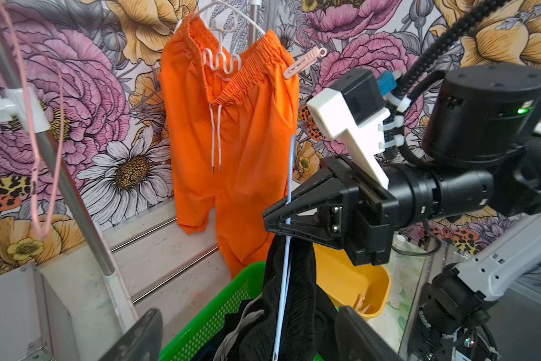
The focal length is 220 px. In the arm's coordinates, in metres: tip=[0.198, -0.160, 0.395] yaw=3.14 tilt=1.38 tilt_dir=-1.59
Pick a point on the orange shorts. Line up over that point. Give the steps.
Orange shorts: pixel (235, 112)
Where the gripper would land: below the picture
Gap right in the picture ~ -0.027 m
Gap up in the picture ~ 0.429 m
Picture right, in the arm's axes = (cos(yaw), sin(yaw)) = (cos(3.14), sin(3.14)) = (-1.000, 0.002)
Picture up, in the arm's axes = (-sin(yaw), cos(yaw)) = (-0.002, -1.000)
Move = gap right * picture right + gap up * picture up = -0.027 * (-1.000, 0.002) + 0.429 * (-0.002, -1.000) = (0.026, -0.429) m
Goal = tip + move = (0.198, -0.160) + (0.026, -0.429) = (0.224, -0.589) m
Distance to move = sqrt(0.026**2 + (-0.429)**2) = 0.430 m
Already lined up (within 0.02 m)? 0.430 >= 0.02, so no
